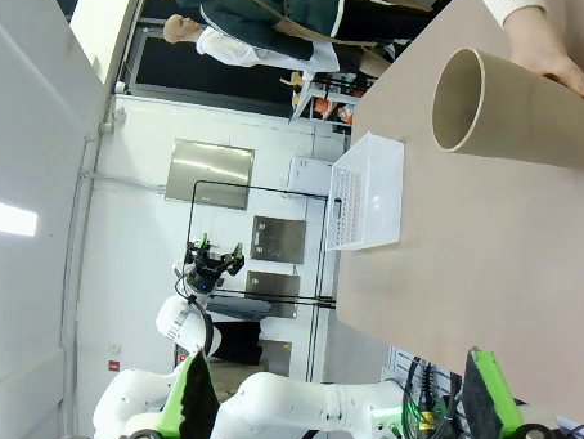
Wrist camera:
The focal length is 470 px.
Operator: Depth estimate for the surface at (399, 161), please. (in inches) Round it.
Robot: 33
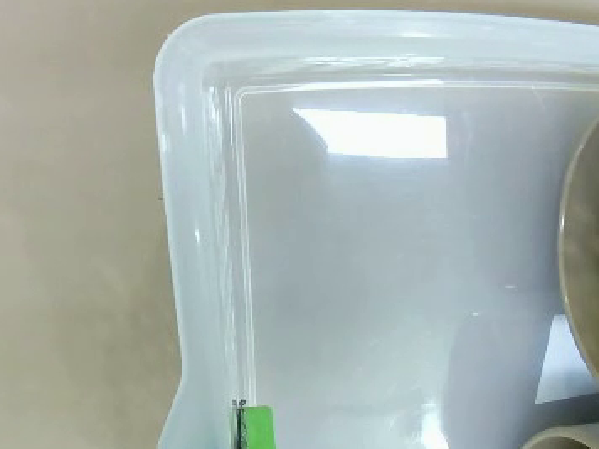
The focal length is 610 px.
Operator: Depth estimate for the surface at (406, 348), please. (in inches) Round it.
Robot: 7
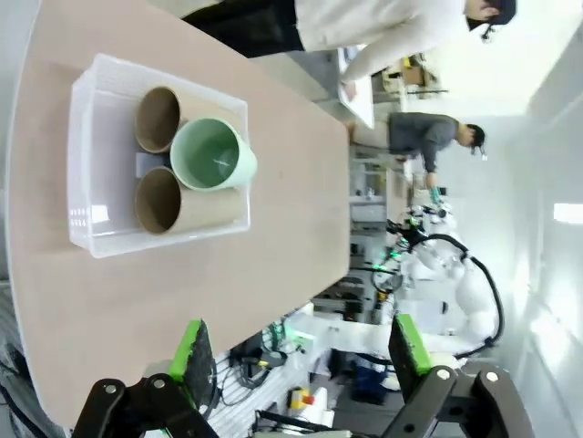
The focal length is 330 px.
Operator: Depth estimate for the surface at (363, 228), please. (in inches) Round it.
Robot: 126
